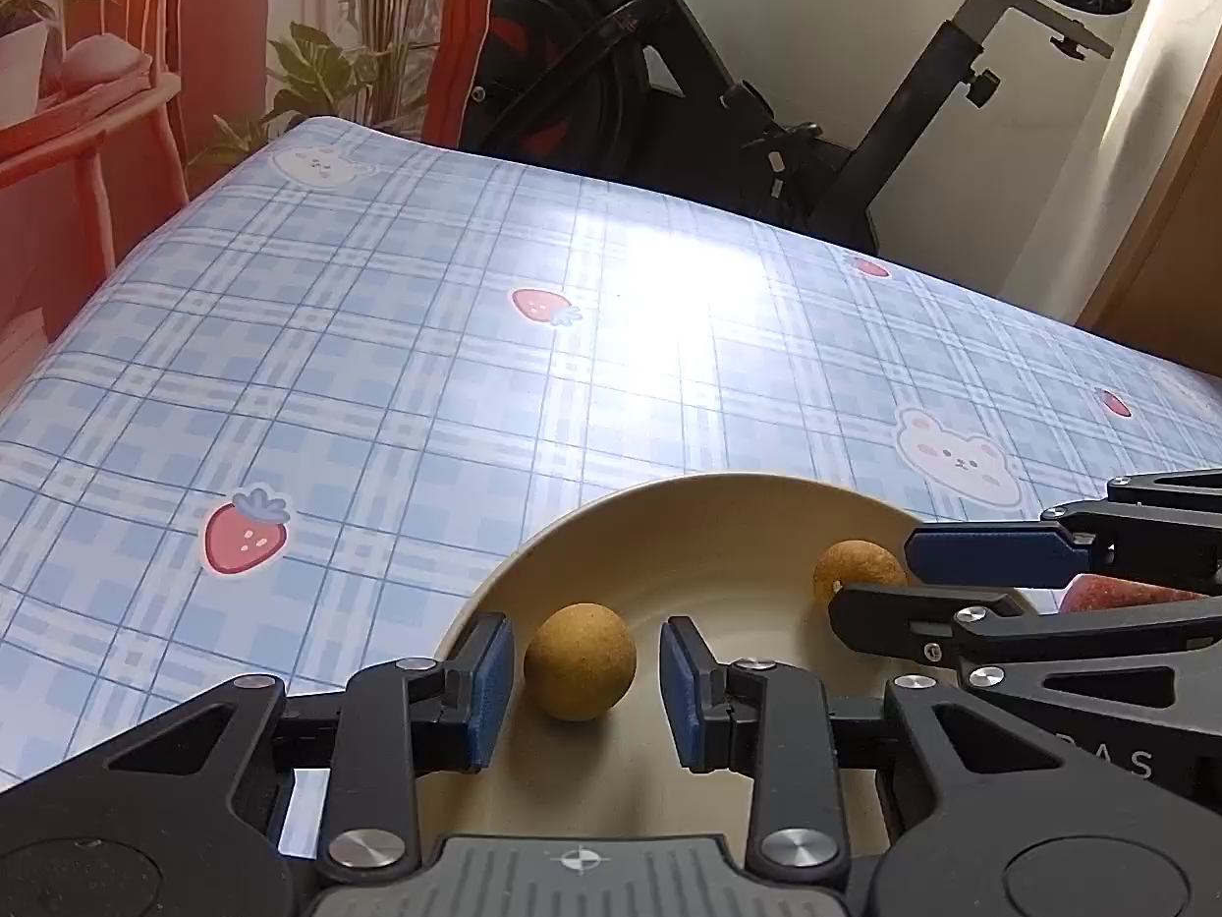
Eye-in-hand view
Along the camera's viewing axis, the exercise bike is 103.2 cm out.
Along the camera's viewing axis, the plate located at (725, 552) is 20.4 cm out.
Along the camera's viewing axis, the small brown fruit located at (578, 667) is 15.7 cm out.
